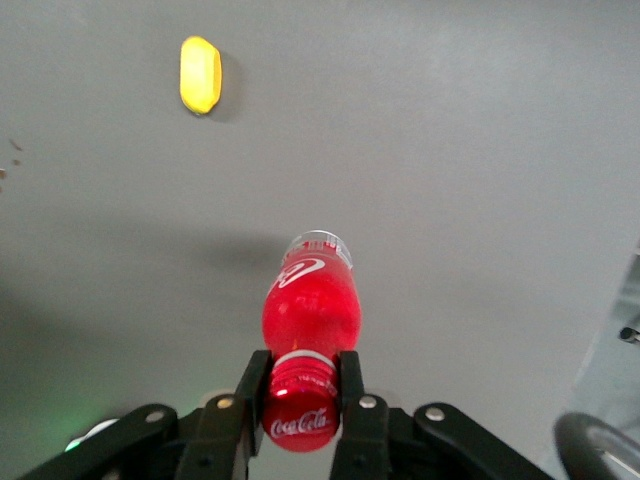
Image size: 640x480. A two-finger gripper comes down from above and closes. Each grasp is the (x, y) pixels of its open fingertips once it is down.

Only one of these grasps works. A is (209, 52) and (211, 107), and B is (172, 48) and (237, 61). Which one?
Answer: B

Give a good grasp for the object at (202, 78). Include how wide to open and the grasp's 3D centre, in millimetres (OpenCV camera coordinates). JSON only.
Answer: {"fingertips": [[175, 77], [233, 82]], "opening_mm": 69, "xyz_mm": [-144, -193, 458]}

